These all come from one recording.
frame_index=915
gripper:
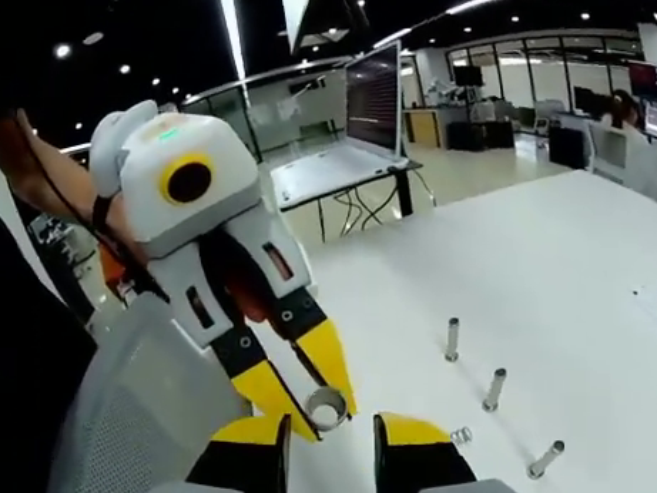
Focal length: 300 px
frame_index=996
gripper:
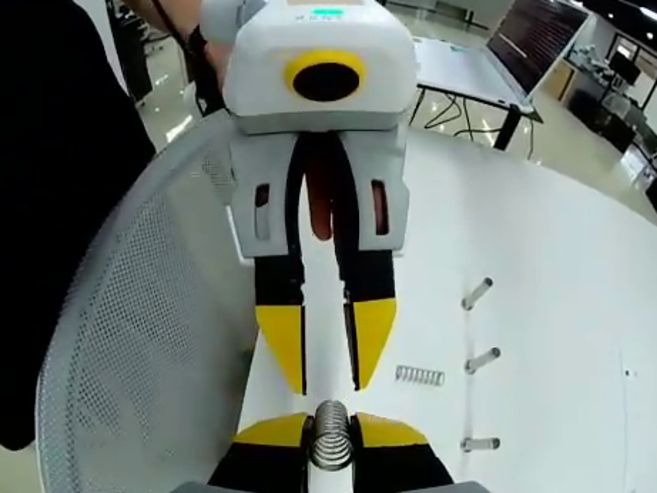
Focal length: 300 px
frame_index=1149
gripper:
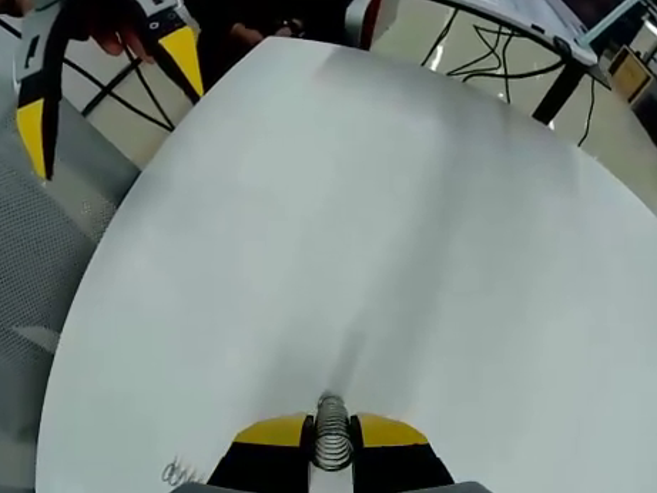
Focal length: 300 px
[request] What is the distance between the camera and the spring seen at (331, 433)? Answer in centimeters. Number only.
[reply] 9.7
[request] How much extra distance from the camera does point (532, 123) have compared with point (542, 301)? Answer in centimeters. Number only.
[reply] 10.2
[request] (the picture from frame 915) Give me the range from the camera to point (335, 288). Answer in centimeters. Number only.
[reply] 49.5
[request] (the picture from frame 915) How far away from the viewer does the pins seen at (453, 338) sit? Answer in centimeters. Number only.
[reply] 29.3
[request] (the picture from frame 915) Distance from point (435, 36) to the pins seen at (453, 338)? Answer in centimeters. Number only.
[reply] 667.4
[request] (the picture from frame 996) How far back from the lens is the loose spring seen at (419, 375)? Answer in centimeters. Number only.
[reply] 28.9
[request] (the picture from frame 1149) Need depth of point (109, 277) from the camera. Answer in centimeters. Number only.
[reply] 20.6
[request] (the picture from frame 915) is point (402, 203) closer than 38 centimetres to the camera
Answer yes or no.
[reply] No.
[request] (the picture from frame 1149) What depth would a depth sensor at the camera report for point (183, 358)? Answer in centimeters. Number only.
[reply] 18.5
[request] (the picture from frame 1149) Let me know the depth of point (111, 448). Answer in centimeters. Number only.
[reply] 14.9
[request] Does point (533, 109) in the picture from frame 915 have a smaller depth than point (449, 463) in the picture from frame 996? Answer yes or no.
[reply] No.
